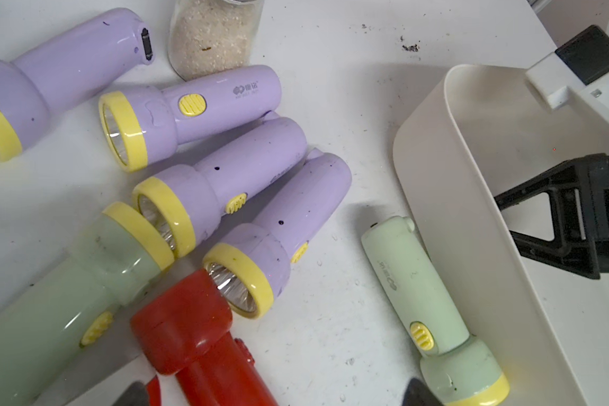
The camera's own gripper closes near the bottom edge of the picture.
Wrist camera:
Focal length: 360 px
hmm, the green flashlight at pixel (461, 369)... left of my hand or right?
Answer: Right.
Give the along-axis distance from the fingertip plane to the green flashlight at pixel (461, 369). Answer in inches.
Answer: 3.4 inches.
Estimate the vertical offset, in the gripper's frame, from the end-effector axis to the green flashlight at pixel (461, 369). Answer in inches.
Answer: Down by 4.0 inches.
